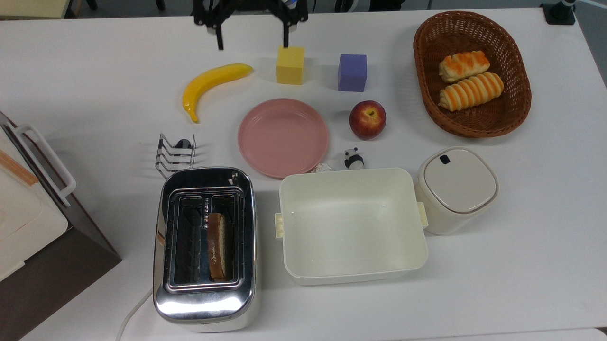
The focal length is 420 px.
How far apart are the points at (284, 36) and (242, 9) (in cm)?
7.1
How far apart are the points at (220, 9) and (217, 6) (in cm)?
1.5
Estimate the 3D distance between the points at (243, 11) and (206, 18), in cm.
5.3
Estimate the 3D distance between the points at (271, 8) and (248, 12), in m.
0.032
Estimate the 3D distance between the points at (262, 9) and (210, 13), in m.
0.072
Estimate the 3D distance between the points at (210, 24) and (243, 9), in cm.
5.0
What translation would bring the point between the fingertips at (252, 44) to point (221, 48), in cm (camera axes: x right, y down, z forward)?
-4.3, 1.0, -1.4
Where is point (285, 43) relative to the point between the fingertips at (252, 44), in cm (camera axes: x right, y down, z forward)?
4.7, 0.1, -0.9
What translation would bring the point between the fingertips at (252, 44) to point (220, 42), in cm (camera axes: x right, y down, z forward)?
-4.3, 0.4, -2.2
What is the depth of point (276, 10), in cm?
55.1
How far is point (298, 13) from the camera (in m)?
0.563
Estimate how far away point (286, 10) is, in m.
0.580
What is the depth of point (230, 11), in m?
0.543
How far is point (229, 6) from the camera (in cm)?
53.8
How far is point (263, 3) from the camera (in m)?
0.537
